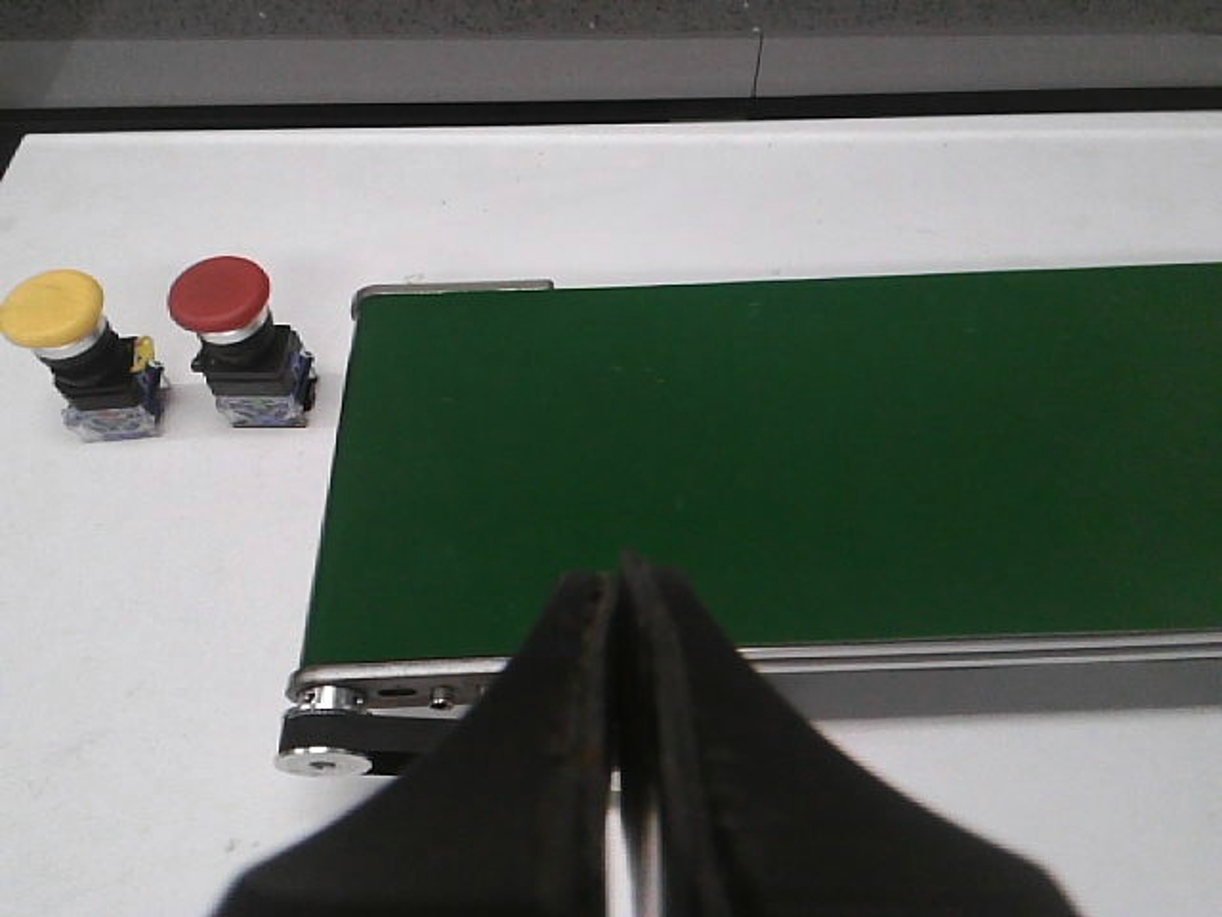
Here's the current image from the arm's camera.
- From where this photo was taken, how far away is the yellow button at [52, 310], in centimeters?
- Close to 35.9 cm.
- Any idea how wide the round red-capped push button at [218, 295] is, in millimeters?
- roughly 37 mm
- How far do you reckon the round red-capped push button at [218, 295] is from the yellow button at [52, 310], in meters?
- About 0.061 m.
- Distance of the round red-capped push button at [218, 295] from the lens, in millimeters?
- 363 mm or so.
